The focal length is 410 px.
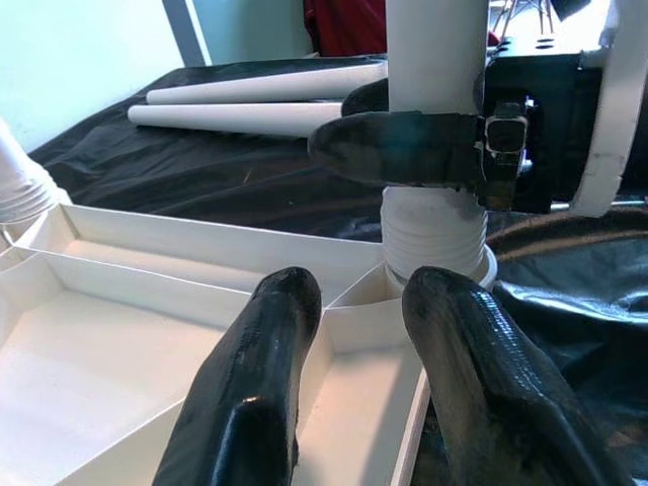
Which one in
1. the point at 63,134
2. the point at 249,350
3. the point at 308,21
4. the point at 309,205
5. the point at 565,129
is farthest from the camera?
the point at 308,21

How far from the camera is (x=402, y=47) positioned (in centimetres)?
13.4

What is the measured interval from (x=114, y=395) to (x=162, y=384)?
2.2 centimetres

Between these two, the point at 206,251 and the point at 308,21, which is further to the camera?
the point at 308,21

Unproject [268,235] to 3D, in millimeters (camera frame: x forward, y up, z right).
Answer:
(244, 4, -34)

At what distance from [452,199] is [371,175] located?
3.9 cm

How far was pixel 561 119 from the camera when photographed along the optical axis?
0.122 m

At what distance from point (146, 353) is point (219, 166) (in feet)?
0.730

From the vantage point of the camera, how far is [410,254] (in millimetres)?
187

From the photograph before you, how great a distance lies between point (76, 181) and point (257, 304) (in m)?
0.403

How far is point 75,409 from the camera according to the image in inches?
7.25

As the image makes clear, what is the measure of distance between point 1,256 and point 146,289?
0.401ft

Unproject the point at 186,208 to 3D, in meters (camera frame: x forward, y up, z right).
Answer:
(0.332, 0.028, -0.113)

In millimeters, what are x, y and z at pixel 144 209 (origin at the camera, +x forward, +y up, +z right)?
(342, 28, -152)

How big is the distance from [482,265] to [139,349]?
176 mm

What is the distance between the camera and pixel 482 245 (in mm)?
194

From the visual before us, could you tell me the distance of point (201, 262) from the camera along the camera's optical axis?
0.268 metres

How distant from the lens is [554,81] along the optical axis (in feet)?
0.390

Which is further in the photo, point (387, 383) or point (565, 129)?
point (387, 383)

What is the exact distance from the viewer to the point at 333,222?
0.290 m

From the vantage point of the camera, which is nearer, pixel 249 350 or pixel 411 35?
pixel 249 350

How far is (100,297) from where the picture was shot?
248 millimetres

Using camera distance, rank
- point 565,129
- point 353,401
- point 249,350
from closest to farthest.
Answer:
1. point 249,350
2. point 565,129
3. point 353,401
